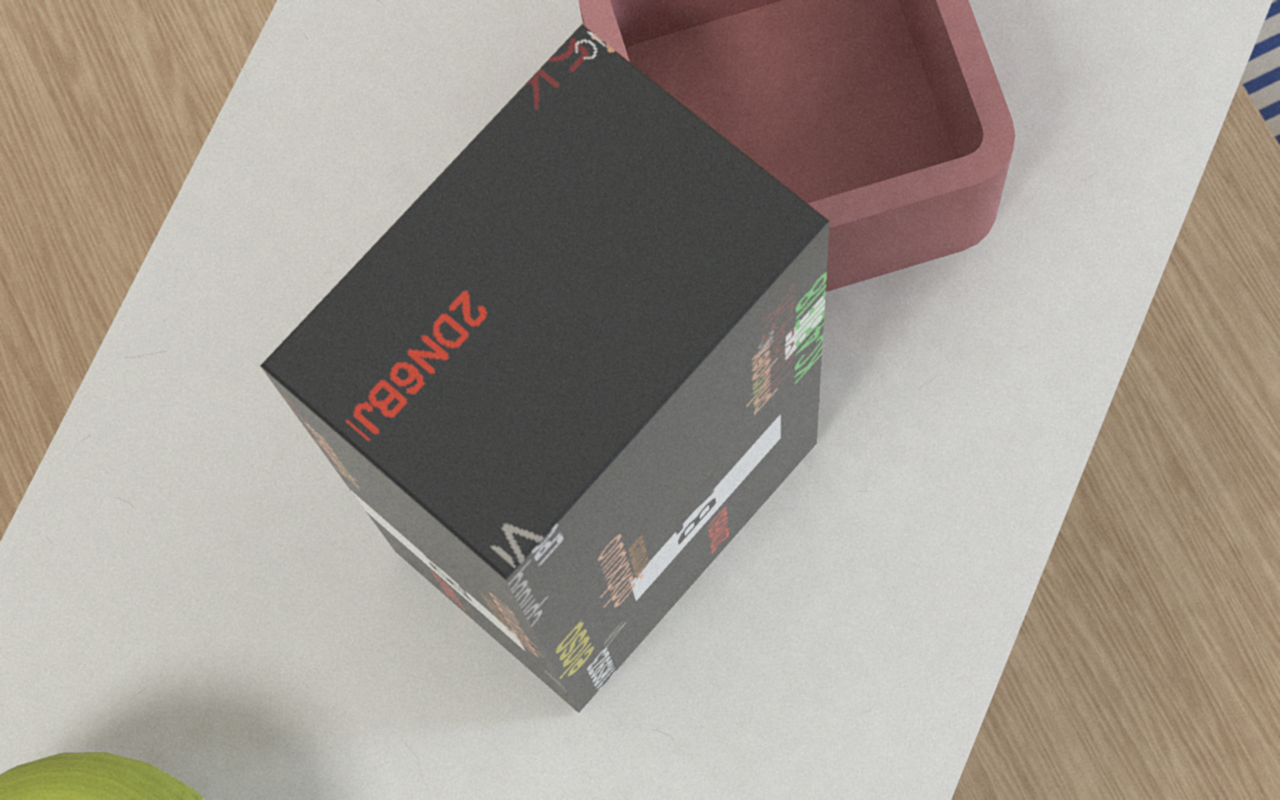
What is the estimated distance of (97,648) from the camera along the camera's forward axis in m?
0.64

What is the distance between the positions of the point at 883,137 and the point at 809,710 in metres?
0.16

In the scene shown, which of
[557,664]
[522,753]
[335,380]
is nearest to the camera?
[335,380]

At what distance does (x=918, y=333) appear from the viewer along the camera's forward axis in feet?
2.12

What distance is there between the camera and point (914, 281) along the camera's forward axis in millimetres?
649

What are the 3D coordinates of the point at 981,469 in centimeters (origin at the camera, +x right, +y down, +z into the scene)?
(9.0, 1.8, 63.4)

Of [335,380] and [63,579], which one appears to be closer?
[335,380]

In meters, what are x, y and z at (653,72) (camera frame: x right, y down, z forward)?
(0.004, -0.090, 0.667)

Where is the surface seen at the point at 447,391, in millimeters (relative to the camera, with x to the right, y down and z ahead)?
(-37, -2, 467)

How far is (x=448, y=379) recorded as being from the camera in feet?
1.53

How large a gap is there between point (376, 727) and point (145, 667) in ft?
0.21

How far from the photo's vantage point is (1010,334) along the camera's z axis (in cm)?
64.4

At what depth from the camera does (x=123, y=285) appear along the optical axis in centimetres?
117.7

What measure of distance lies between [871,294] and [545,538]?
21.3 cm

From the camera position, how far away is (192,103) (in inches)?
47.30

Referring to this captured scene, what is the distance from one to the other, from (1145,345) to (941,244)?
20.68 inches

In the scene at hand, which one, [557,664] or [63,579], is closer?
[557,664]

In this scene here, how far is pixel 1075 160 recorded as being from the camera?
0.66 metres

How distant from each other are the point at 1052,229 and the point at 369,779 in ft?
0.76

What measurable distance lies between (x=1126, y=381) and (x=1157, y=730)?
0.538 ft

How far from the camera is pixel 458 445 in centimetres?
46.4

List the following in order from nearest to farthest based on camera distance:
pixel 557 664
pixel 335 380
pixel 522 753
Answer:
pixel 335 380 < pixel 557 664 < pixel 522 753

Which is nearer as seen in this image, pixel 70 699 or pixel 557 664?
pixel 557 664
